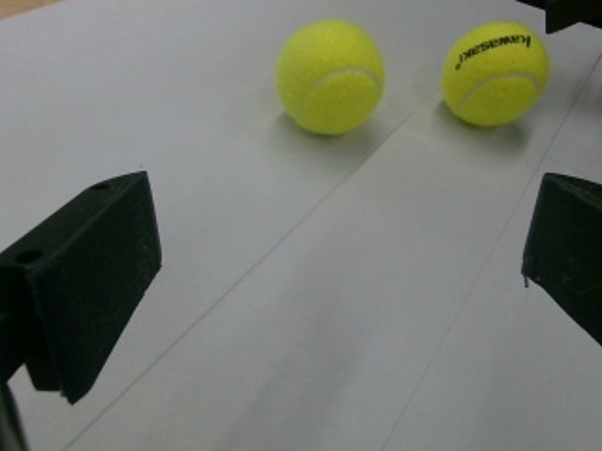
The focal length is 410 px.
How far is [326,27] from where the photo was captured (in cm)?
22.7

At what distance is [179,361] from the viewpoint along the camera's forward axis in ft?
0.55

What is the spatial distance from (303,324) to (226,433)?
0.176 ft

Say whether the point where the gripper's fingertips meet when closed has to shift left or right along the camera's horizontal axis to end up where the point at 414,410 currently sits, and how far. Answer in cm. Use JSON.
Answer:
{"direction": "right", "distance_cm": 3.7}

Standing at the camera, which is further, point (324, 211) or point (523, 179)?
point (523, 179)

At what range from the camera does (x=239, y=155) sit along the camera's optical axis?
0.818 ft

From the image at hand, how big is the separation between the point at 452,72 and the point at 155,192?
0.20 metres

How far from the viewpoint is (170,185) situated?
0.752 feet

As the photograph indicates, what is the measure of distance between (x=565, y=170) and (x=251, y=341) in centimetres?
23.7

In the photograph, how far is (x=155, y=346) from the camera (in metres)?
0.17

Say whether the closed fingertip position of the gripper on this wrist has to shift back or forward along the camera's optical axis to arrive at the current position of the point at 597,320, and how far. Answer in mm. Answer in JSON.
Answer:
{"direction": "back", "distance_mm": 33}

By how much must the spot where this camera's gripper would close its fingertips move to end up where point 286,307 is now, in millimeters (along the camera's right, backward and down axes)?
(-15, -80, 42)

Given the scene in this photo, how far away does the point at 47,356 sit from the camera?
2.53 inches

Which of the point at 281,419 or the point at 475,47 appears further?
the point at 475,47

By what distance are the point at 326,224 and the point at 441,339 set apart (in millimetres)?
81

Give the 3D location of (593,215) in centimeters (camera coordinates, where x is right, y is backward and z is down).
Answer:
(5.5, -7.4, -0.2)

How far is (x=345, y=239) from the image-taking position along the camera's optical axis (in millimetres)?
215

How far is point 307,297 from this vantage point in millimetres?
191

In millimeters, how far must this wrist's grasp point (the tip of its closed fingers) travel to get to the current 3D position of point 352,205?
125

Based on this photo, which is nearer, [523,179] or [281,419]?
[281,419]

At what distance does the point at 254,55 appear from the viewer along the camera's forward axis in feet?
1.06

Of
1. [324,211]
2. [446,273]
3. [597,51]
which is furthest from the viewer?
[597,51]

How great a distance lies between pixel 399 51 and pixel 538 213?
30.2cm

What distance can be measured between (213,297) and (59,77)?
0.678 ft

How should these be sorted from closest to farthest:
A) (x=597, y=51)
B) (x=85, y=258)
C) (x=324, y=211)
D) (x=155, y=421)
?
(x=85, y=258)
(x=155, y=421)
(x=324, y=211)
(x=597, y=51)

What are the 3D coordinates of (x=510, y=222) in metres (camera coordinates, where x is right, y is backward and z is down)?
(0.123, -0.233, -0.002)

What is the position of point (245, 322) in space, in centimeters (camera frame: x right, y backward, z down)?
(-2.4, -18.1, 4.3)
